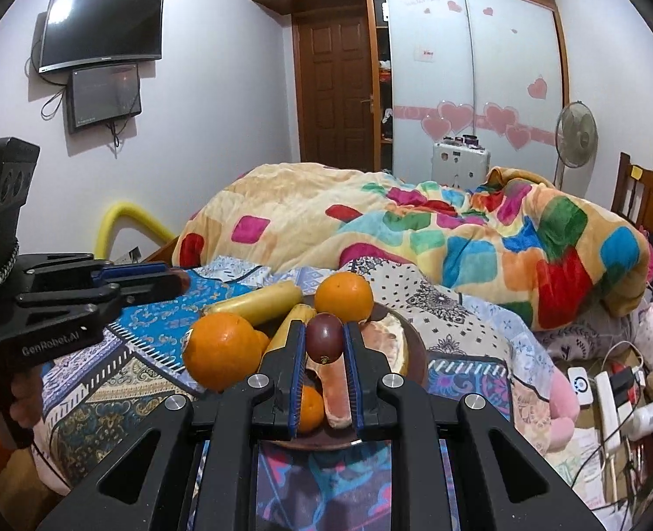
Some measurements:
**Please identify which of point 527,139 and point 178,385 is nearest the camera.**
Point 178,385.

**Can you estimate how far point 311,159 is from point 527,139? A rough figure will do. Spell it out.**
Two thousand one hundred thirty-six millimetres.

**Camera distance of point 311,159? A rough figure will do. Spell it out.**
Two thousand seven hundred forty-nine millimetres.

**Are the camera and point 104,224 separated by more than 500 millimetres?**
Yep.

